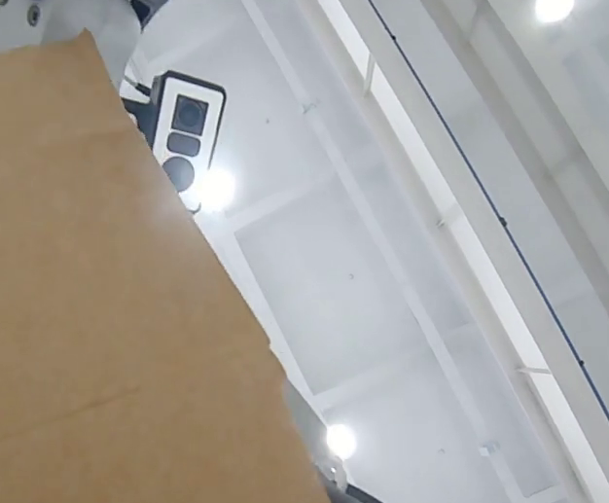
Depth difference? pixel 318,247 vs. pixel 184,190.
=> 17.9 feet
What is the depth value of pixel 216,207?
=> 19.5 feet
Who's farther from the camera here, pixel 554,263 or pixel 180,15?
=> pixel 180,15
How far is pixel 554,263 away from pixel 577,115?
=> 4.2 feet
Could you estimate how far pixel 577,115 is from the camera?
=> 15.0 feet
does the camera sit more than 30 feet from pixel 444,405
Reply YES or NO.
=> NO
